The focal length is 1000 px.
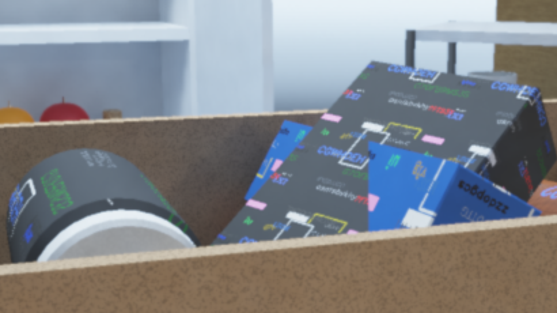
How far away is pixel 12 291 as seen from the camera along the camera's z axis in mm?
263

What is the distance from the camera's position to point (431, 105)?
41.8cm

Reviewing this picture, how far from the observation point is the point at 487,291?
305 millimetres

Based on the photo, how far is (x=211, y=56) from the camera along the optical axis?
4.791ft

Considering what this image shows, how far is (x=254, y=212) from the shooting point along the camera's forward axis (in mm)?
410

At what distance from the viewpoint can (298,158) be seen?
0.426 meters

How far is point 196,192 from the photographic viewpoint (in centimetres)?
53.4
